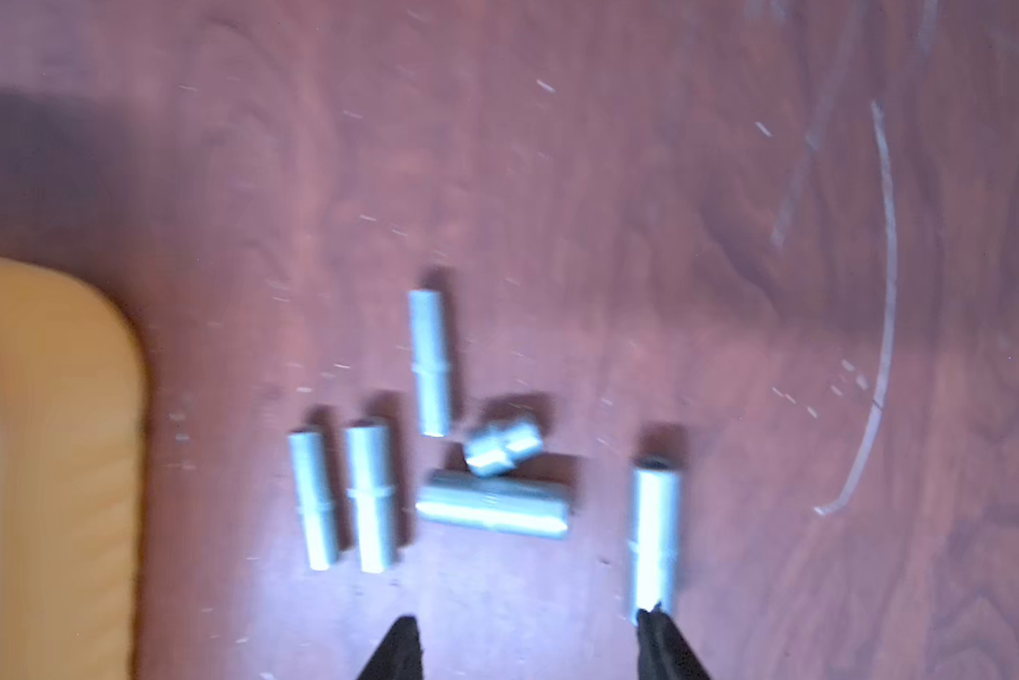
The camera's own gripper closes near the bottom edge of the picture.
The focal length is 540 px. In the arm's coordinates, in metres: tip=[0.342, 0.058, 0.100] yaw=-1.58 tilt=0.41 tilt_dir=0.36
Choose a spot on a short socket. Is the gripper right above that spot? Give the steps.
Short socket: at (506, 443)
Going straight down, the gripper lands at: (585, 484)
Gap right in the image ~ -0.024 m
Gap up in the image ~ 0.016 m
Image right, in the arm's axes = (cos(yaw), sin(yaw)) = (cos(-1.58), sin(-1.58)) = (-0.009, -1.000)
Image up, in the arm's axes = (-sin(yaw), cos(yaw)) = (1.000, -0.009)
Move = gap right * image right + gap up * image up = -0.024 * (-0.009, -1.000) + 0.016 * (1.000, -0.009) = (0.016, 0.024) m
New position = tip + move = (0.342, 0.058) + (0.016, 0.024) = (0.358, 0.082) m
Distance to move = sqrt(0.016**2 + 0.024**2) = 0.029 m
Lined up (within 0.02 m)? 0.029 >= 0.02, so no
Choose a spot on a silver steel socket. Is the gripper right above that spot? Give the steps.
Silver steel socket: at (468, 501)
Going straight down, the gripper lands at: (585, 484)
Gap right in the image ~ -0.036 m
Gap up in the image ~ -0.002 m
Image right, in the arm's axes = (cos(yaw), sin(yaw)) = (cos(-1.58), sin(-1.58)) = (-0.009, -1.000)
Image up, in the arm's axes = (-sin(yaw), cos(yaw)) = (1.000, -0.009)
Move = gap right * image right + gap up * image up = -0.036 * (-0.009, -1.000) + (-0.002) * (1.000, -0.009) = (-0.002, 0.036) m
New position = tip + move = (0.342, 0.058) + (-0.002, 0.036) = (0.340, 0.094) m
Distance to move = sqrt((-0.002)**2 + 0.036**2) = 0.036 m
Lined up (within 0.02 m)? 0.036 >= 0.02, so no
